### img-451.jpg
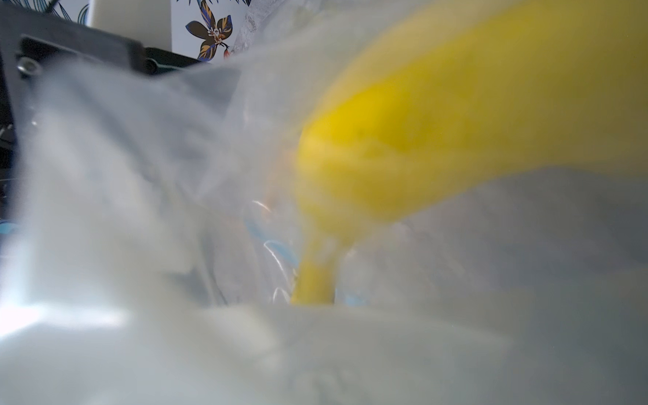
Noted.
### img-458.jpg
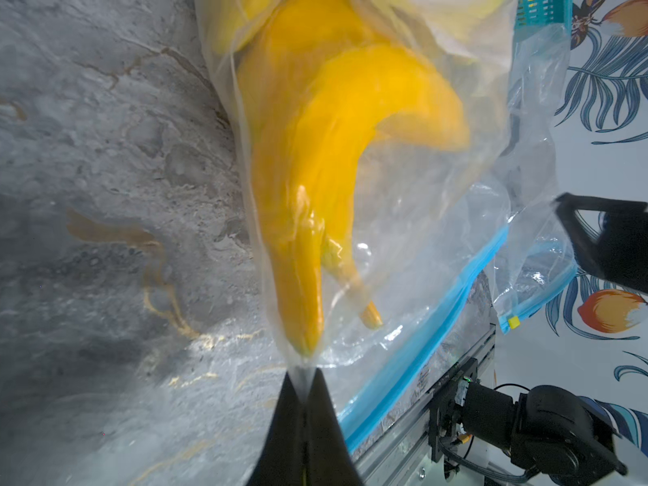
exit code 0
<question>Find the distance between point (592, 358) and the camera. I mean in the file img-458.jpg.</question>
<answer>~57.3 cm</answer>
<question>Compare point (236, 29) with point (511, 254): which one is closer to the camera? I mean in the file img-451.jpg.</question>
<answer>point (511, 254)</answer>
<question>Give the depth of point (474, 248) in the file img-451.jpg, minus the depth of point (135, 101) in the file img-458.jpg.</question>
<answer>10.1 cm</answer>
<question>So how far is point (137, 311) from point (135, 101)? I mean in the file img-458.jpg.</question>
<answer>~7.3 cm</answer>
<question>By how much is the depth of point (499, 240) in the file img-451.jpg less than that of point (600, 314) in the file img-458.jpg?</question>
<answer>38.0 cm</answer>
